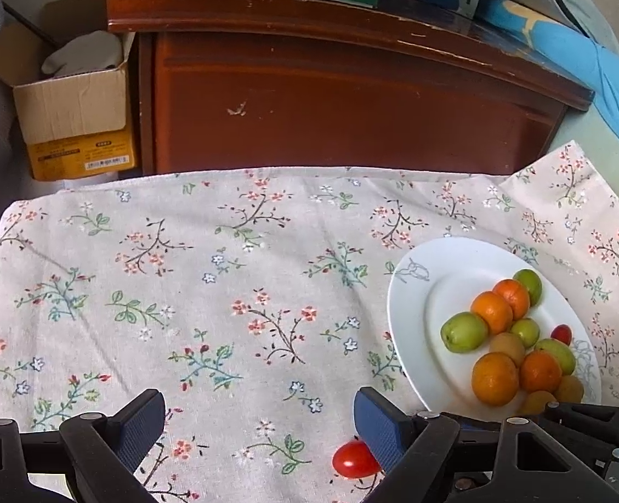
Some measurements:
Depth of the brown wooden cabinet at <342, 104> minus depth of the plate at <410, 314>?

5.8 centimetres

i need the depth for the cardboard box at <76, 120>

37.2 centimetres

Give an estimate of the distance between the plate at <410, 314> and the cardboard box at <76, 120>.

37.9 centimetres

How much is the distance from the brown wooden cabinet at <342, 104> to the point at <408, 473>?

30.9 centimetres

How far is the point at <593, 410> away from the point at <177, 85>?

33.8 centimetres

How much further from the camera does the point at <75, 151> appear to be than the point at <593, 410>?

24.1 centimetres

